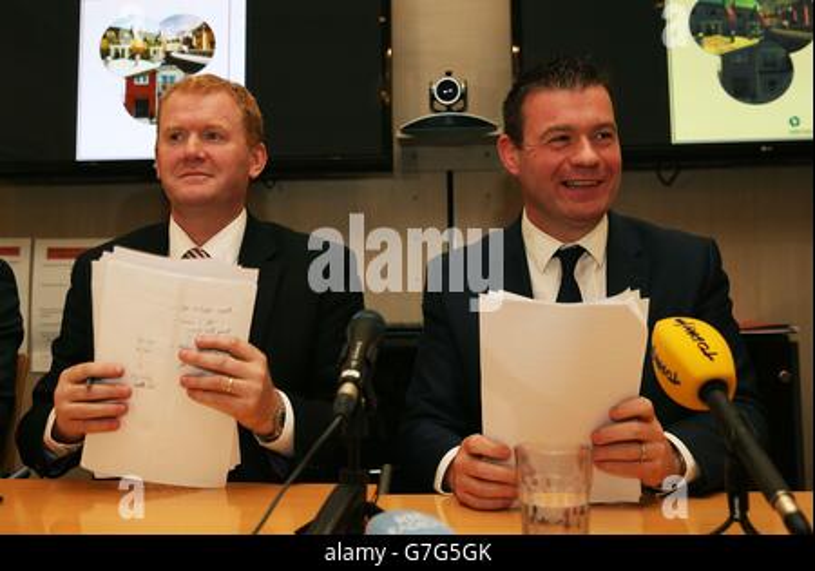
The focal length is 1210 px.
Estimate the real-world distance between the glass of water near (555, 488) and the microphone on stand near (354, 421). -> 0.8 feet.
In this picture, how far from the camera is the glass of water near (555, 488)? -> 4.5 feet.
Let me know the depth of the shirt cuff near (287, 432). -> 5.7 feet.
